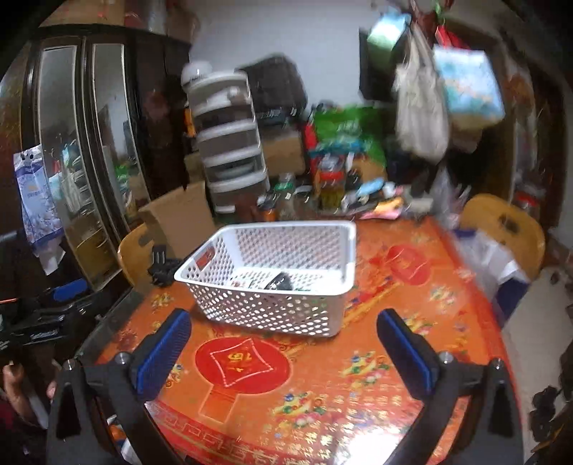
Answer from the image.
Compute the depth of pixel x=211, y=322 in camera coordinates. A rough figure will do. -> 0.42 metres
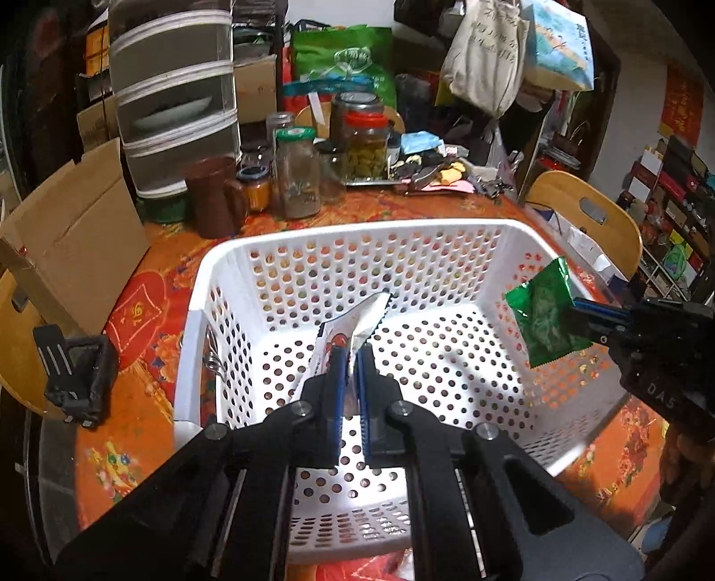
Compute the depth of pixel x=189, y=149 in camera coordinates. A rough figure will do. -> 0.36 metres
